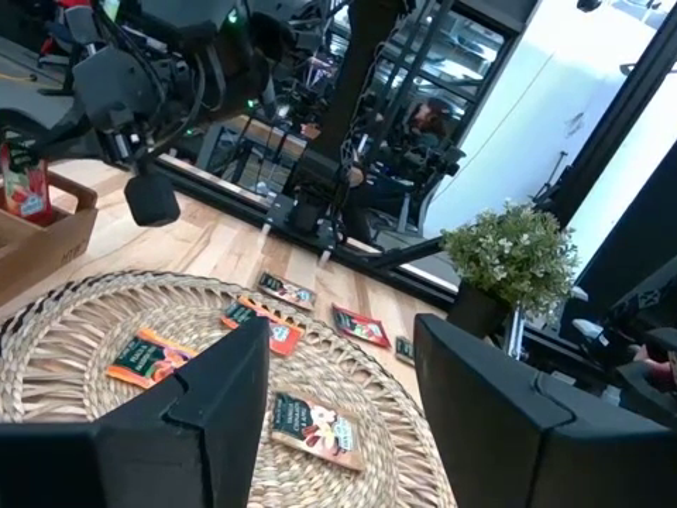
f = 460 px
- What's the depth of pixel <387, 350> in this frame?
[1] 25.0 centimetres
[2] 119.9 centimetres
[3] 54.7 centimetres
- 3
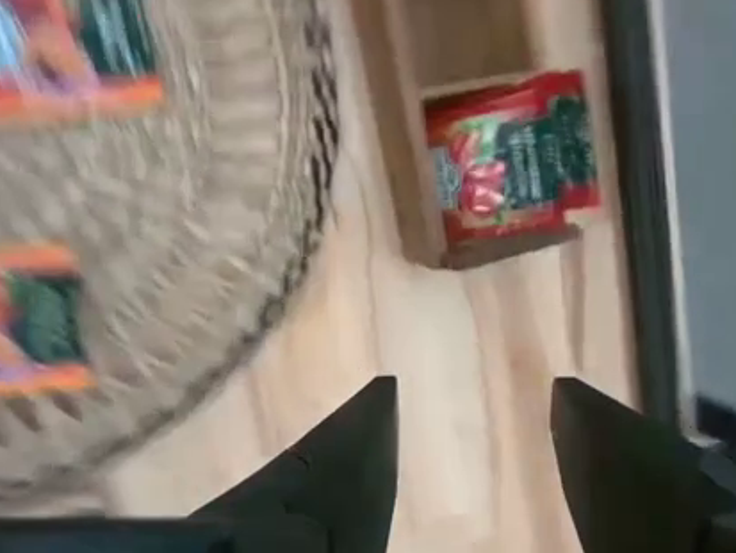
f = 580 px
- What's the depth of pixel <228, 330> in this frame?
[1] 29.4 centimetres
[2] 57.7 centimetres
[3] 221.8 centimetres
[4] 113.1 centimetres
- 1
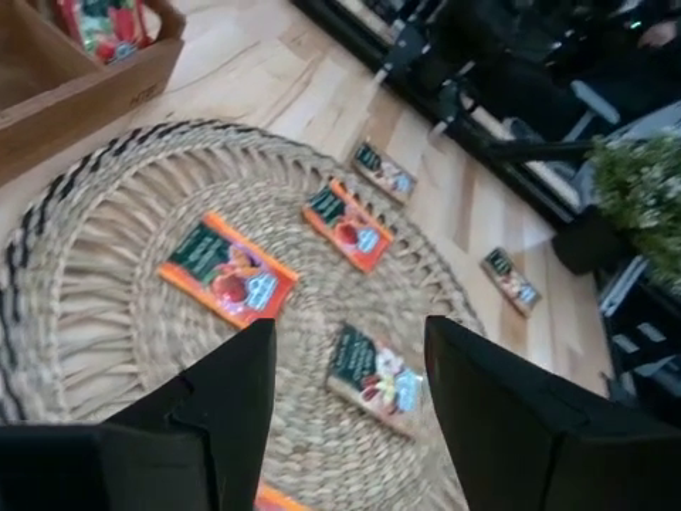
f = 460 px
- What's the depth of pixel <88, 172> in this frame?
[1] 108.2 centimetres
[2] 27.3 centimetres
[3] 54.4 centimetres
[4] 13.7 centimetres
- 2
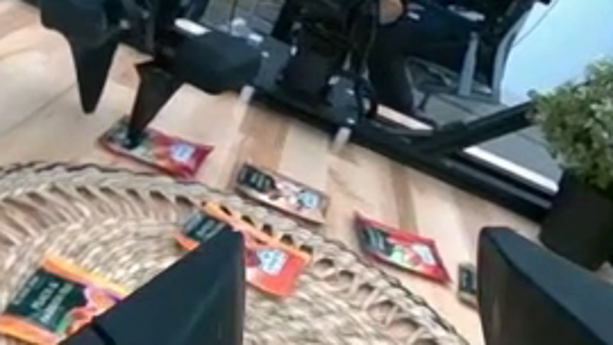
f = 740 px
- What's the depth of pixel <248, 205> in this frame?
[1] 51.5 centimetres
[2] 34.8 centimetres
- 1
